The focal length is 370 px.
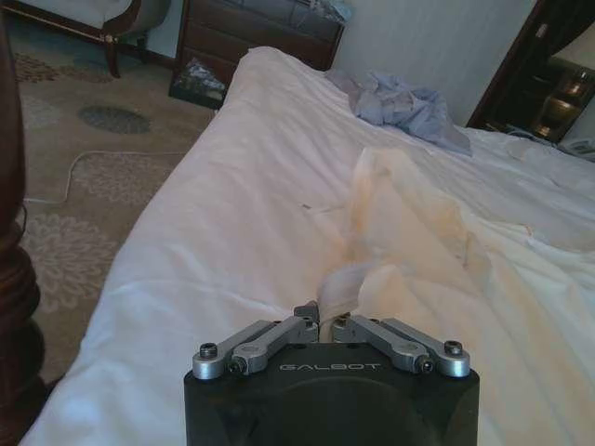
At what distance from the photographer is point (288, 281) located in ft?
1.01

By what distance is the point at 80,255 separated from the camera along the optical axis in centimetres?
107.5

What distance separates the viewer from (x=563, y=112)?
224.9cm

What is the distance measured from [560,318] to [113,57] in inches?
112.56

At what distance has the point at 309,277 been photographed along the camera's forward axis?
1.059 ft

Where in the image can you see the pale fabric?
[349,279]

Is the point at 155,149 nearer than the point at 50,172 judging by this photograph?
No

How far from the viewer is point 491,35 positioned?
3.20 m

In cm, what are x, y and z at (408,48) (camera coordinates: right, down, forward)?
(96.6, -159.7, 322.3)

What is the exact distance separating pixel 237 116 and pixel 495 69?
357.1 cm

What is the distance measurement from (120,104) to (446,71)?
2782 millimetres

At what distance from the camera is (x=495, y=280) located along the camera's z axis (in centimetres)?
43.4

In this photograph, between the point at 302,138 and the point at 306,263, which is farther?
the point at 302,138

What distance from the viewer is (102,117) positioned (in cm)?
192.2

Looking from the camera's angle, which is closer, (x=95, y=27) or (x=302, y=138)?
(x=302, y=138)

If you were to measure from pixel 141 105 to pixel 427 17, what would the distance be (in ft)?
8.09

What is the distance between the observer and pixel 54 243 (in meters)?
1.08

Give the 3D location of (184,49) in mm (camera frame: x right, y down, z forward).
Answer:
(-850, -1325, 2687)
